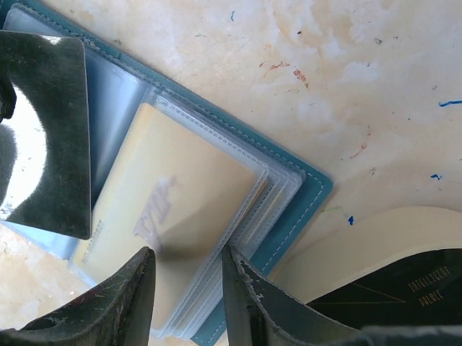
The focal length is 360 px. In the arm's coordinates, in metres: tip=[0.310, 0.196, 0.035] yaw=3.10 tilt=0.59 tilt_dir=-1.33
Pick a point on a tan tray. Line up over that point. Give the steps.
Tan tray: pixel (379, 242)
Spot straight below the gripper: (188, 252)
Error right in the image ≈ 0.067 m
Error up in the image ≈ 0.016 m
Image right, in the arm's axes = (cos(yaw), sin(yaw)) = (cos(3.10), sin(3.10)) = (-0.999, 0.042)
Image up, in the arm's axes = (-sin(yaw), cos(yaw)) = (-0.042, -0.999)
Move = error right × image right + error up × image up = 0.067 × (-0.999, 0.042) + 0.016 × (-0.042, -0.999) = (-0.068, -0.013) m
Goal = tip + move = (0.310, 0.196) + (-0.068, -0.013) = (0.242, 0.183) m
Length of the move = √((-0.068)² + (-0.013)²) = 0.069 m
Lined up before moving (within 0.02 m)? 0.069 ≥ 0.02, so no
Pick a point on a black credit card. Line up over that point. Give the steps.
Black credit card: pixel (41, 134)
Spot straight below the gripper: (188, 252)
Error right in the image ≈ -0.062 m
Error up in the image ≈ 0.046 m
Image right, in the arm's axes = (cos(yaw), sin(yaw)) = (cos(3.10), sin(3.10)) = (-0.999, 0.042)
Image up, in the arm's axes = (-sin(yaw), cos(yaw)) = (-0.042, -0.999)
Move = error right × image right + error up × image up = -0.062 × (-0.999, 0.042) + 0.046 × (-0.042, -0.999) = (0.060, -0.049) m
Goal = tip + move = (0.310, 0.196) + (0.060, -0.049) = (0.370, 0.147) m
Length of the move = √(0.060² + (-0.049)²) = 0.077 m
Lined up before moving (within 0.02 m)? 0.077 ≥ 0.02, so no
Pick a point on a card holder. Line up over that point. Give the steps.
Card holder: pixel (312, 196)
Spot straight below the gripper: (188, 252)
Error right in the image ≈ 0.049 m
Error up in the image ≈ 0.023 m
Image right, in the arm's axes = (cos(yaw), sin(yaw)) = (cos(3.10), sin(3.10)) = (-0.999, 0.042)
Image up, in the arm's axes = (-sin(yaw), cos(yaw)) = (-0.042, -0.999)
Move = error right × image right + error up × image up = 0.049 × (-0.999, 0.042) + 0.023 × (-0.042, -0.999) = (-0.050, -0.021) m
Goal = tip + move = (0.310, 0.196) + (-0.050, -0.021) = (0.260, 0.175) m
Length of the move = √((-0.050)² + (-0.021)²) = 0.054 m
Lined up before moving (within 0.02 m)? 0.054 ≥ 0.02, so no
